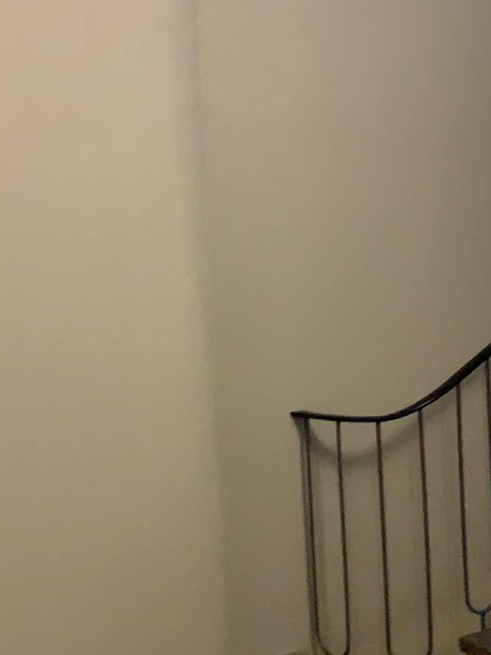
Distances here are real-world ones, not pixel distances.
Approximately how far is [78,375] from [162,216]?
536 mm

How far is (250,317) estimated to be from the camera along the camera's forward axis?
10.4 feet

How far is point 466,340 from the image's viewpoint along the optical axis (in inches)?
140

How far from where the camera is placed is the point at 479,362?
3.16m

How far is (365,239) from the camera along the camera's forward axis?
3.37 meters

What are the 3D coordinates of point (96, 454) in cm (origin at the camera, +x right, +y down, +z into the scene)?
(-40, 34, 248)

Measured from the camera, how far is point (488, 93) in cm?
358

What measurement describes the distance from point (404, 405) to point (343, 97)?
1.10 m

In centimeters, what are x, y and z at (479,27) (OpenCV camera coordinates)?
(88, -113, 355)

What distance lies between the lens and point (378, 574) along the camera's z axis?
3341 mm

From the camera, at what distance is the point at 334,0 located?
3.28m

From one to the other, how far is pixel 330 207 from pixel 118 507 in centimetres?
134

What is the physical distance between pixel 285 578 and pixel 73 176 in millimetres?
1613

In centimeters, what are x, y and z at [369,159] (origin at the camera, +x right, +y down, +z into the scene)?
(44, -60, 336)

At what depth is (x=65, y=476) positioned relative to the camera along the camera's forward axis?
2387mm

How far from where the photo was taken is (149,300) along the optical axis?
263 cm
